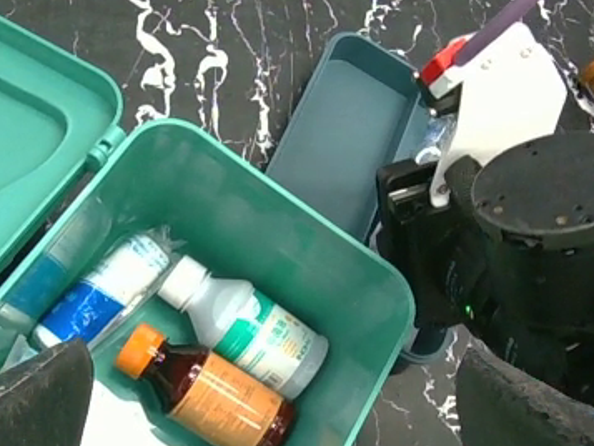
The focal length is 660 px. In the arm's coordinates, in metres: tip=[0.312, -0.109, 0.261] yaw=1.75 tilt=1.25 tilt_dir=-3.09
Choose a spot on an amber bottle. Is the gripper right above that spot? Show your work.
Amber bottle: at (217, 400)
Spot straight below the gripper: (145, 440)
Gap right in the image: about 0.040 m
Gap up in the image: about 0.025 m
Image right, in the arm's axes = (cos(yaw), sin(yaw)) = (cos(1.75), sin(1.75)) = (-0.178, 0.984)
Image up, in the arm's axes = (-sin(yaw), cos(yaw)) = (-0.984, -0.178)
Move = gap right * image right + gap up * image up = 0.040 * (-0.178, 0.984) + 0.025 * (-0.984, -0.178) = (-0.032, 0.035) m
Target = tip + move = (0.312, -0.109) + (-0.032, 0.035) = (0.280, -0.074) m
Length of the move = sqrt((-0.032)^2 + 0.035^2) = 0.047 m
Lined up (within 0.02 m)? 0.047 >= 0.02, so no
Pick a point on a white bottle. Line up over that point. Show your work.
White bottle: at (240, 323)
Spot straight below the gripper: (145, 440)
Gap right in the image: about 0.052 m
Gap up in the image: about 0.068 m
Image right, in the arm's axes = (cos(yaw), sin(yaw)) = (cos(1.75), sin(1.75)) = (-0.178, 0.984)
Image up, in the arm's axes = (-sin(yaw), cos(yaw)) = (-0.984, -0.178)
Move = gap right * image right + gap up * image up = 0.052 * (-0.178, 0.984) + 0.068 * (-0.984, -0.178) = (-0.076, 0.039) m
Target = tip + move = (0.312, -0.109) + (-0.076, 0.039) = (0.236, -0.070) m
Length of the move = sqrt((-0.076)^2 + 0.039^2) = 0.085 m
Lined up already (within 0.02 m)? 0.085 >= 0.02, so no
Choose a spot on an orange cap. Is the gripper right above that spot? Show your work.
Orange cap: at (140, 350)
Spot straight below the gripper: (145, 440)
Gap right in the image: about -0.001 m
Gap up in the image: about 0.051 m
Image right, in the arm's axes = (cos(yaw), sin(yaw)) = (cos(1.75), sin(1.75)) = (-0.178, 0.984)
Image up, in the arm's axes = (-sin(yaw), cos(yaw)) = (-0.984, -0.178)
Move = gap right * image right + gap up * image up = -0.001 * (-0.178, 0.984) + 0.051 * (-0.984, -0.178) = (-0.050, -0.010) m
Target = tip + move = (0.312, -0.109) + (-0.050, -0.010) = (0.262, -0.119) m
Length of the move = sqrt((-0.050)^2 + (-0.010)^2) = 0.051 m
Lined up (within 0.02 m)? 0.051 >= 0.02, so no
